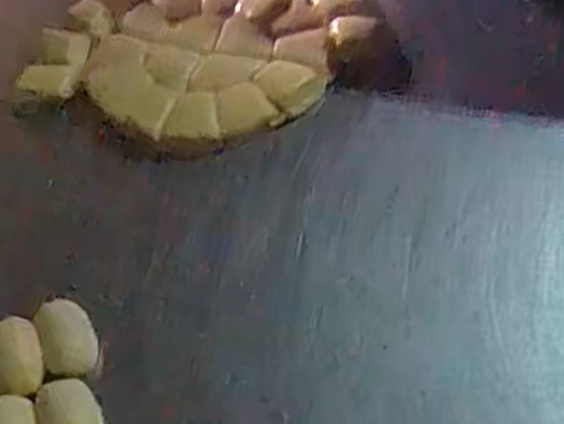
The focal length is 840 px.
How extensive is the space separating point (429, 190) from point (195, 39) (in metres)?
0.20

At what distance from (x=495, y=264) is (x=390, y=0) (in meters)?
0.28

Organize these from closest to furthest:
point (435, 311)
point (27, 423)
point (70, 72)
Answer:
point (27, 423) → point (435, 311) → point (70, 72)

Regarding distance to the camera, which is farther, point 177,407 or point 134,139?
point 134,139

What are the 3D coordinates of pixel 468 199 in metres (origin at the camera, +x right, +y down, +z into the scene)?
(0.119, -0.009, 0.560)

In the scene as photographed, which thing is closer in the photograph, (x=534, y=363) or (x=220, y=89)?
(x=534, y=363)

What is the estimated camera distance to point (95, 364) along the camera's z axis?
507mm

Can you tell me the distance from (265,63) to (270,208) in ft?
0.35

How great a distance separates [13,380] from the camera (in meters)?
0.48

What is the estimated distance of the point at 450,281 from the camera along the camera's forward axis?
543mm

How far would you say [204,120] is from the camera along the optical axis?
58.9 cm

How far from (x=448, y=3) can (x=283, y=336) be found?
361 mm

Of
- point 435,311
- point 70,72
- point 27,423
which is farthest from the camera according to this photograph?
point 70,72

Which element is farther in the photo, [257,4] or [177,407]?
[257,4]

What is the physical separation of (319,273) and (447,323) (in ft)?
0.28

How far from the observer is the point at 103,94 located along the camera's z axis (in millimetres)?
588

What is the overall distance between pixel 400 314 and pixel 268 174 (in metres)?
0.13

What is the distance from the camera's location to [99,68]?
597 millimetres

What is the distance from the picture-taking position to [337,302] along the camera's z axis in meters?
0.55

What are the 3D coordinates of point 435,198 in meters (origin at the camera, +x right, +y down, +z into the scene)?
(0.099, -0.009, 0.559)

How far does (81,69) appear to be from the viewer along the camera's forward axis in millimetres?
600

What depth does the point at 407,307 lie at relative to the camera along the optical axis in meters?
0.54

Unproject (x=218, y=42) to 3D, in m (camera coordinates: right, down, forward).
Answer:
(-0.046, -0.124, 0.607)
